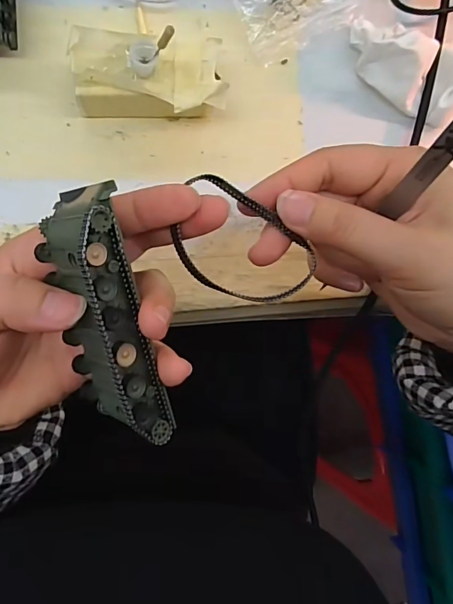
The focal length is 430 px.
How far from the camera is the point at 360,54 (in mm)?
273

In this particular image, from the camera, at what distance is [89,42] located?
21.6cm

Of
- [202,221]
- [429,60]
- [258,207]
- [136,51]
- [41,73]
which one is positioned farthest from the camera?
[429,60]

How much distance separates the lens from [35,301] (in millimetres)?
153

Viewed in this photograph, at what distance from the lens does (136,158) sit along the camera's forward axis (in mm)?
259

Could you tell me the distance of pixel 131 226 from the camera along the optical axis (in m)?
0.167

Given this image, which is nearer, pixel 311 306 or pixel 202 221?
pixel 202 221

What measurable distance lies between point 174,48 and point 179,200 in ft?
0.411

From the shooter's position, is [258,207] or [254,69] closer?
[258,207]

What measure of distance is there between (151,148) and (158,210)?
0.118 metres

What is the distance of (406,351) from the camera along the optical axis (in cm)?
26.2

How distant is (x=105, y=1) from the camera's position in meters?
0.249

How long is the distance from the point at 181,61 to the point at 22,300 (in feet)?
0.533

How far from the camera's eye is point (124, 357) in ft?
0.505

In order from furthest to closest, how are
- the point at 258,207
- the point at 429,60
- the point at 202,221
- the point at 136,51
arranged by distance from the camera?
the point at 429,60 > the point at 136,51 > the point at 258,207 > the point at 202,221

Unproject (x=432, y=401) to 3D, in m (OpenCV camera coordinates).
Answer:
(0.101, 0.047, 0.229)

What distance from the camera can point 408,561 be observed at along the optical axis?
1.903 ft

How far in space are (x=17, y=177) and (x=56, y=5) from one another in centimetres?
10.9

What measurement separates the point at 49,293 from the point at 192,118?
16.3 centimetres

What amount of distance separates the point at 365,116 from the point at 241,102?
8.5 centimetres

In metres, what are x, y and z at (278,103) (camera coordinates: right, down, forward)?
(0.032, -0.129, 0.270)

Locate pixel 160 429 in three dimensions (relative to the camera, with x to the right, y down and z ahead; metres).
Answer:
(-0.026, 0.048, 0.169)
